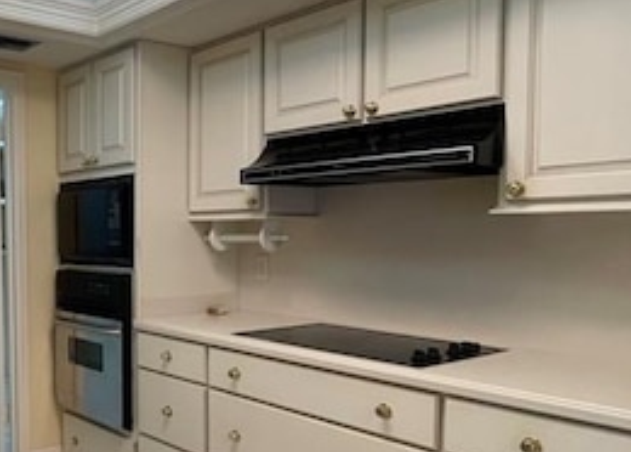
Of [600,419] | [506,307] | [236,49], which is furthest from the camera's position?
[236,49]

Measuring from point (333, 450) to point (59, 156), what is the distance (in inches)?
82.3

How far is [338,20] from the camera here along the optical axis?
2.63m

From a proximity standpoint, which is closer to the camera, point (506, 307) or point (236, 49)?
point (506, 307)

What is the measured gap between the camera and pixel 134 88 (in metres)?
3.02

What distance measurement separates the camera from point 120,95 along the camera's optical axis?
3.08 m

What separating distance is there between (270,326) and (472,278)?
765 millimetres

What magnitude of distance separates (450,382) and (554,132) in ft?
2.37

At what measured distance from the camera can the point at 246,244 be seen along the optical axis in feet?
11.0

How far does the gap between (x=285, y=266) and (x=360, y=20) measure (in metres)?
1.08

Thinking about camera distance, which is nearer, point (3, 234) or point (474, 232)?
point (474, 232)

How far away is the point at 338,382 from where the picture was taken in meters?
2.18

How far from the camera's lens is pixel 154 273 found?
303 cm

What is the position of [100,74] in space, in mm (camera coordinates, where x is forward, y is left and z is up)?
(3185, 986, 692)

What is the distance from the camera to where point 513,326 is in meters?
2.50

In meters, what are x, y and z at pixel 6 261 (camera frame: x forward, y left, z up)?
(3.29, 1.54, -0.16)

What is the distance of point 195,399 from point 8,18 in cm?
165

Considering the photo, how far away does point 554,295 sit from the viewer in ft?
7.97

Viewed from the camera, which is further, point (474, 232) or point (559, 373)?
point (474, 232)

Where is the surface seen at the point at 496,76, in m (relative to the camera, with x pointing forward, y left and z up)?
(2.25, -0.47, 0.40)

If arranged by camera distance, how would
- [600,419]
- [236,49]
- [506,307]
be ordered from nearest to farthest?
[600,419]
[506,307]
[236,49]

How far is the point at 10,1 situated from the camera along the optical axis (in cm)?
263

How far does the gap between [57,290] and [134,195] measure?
2.52 feet
